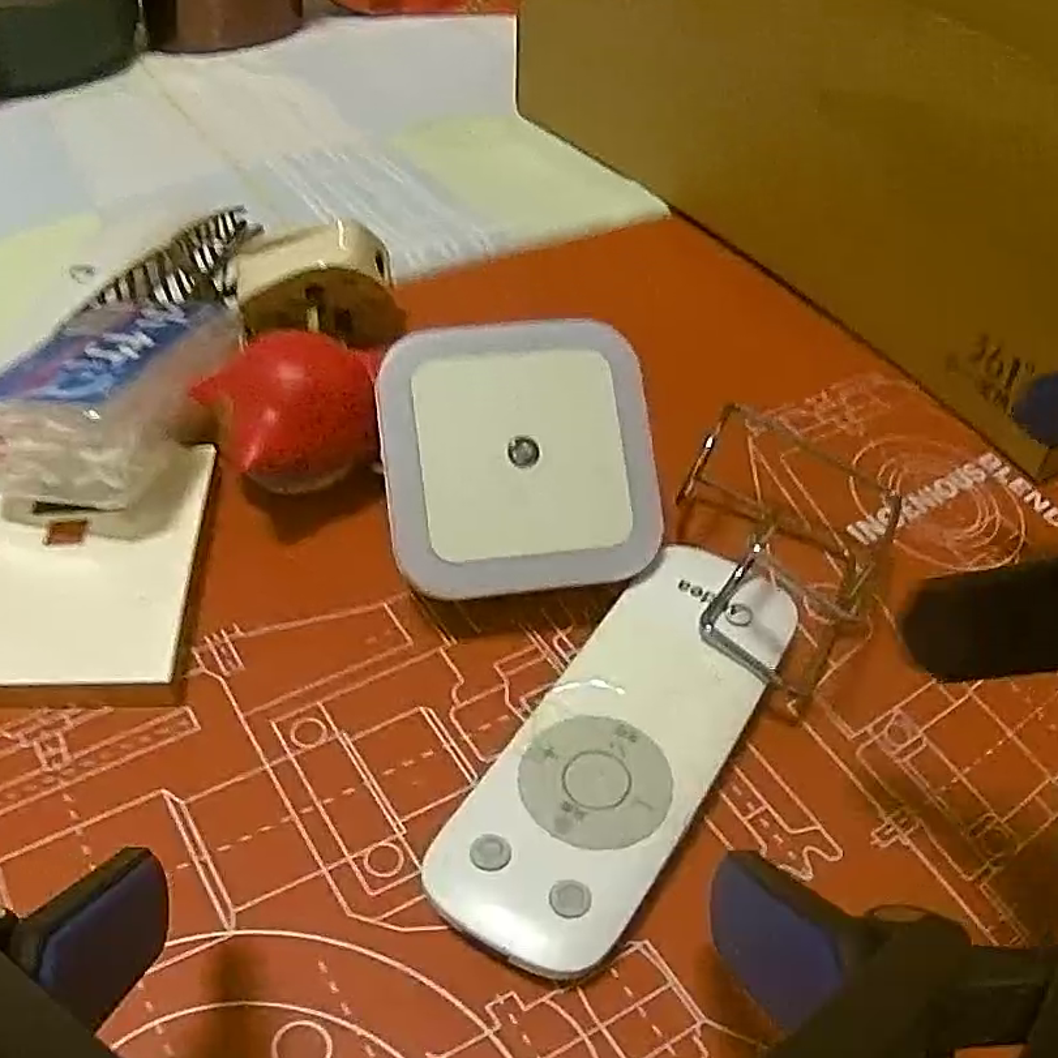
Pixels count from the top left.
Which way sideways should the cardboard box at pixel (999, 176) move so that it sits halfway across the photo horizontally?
Left.
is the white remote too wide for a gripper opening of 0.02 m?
Yep.
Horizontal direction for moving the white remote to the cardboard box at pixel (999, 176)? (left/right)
Right.
